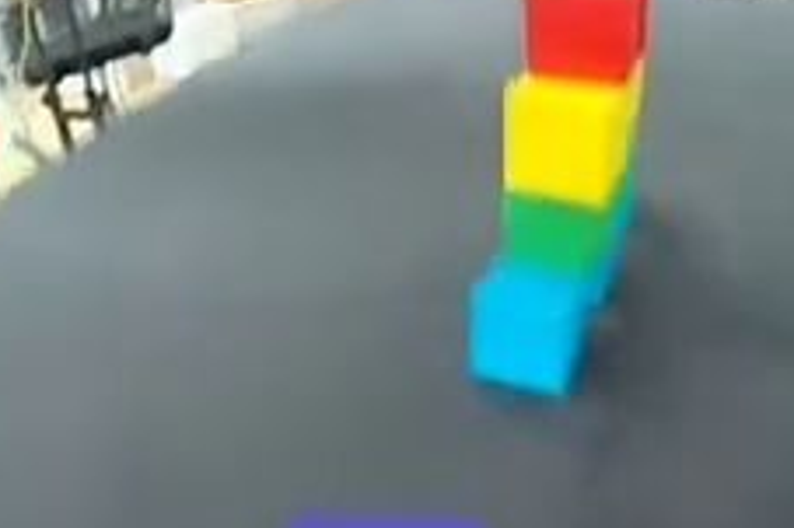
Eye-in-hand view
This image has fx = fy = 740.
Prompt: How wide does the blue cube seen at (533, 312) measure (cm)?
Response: Maybe 3 centimetres.

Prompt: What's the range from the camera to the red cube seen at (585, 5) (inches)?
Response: 7 inches from the camera.

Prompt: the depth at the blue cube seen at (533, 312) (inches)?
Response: Estimated at 9 inches.

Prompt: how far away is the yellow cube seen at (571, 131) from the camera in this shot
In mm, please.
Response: Maybe 201 millimetres.

